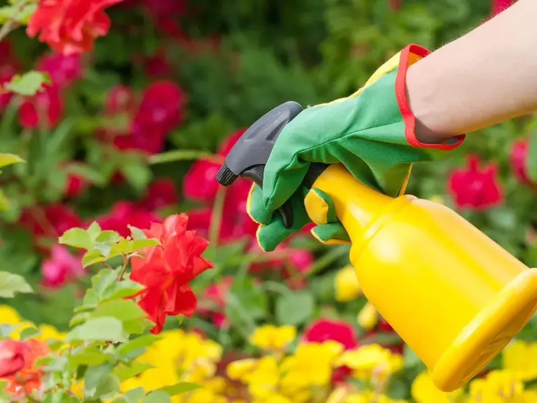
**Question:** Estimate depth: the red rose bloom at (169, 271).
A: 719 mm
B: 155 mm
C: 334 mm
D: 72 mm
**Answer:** A: 719 mm

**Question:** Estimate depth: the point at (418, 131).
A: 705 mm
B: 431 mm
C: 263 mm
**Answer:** A: 705 mm

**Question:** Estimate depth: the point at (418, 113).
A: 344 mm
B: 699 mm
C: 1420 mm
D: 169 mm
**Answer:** B: 699 mm

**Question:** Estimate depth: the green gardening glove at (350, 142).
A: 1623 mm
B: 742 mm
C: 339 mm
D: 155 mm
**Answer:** B: 742 mm

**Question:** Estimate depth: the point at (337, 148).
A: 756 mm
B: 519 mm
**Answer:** A: 756 mm

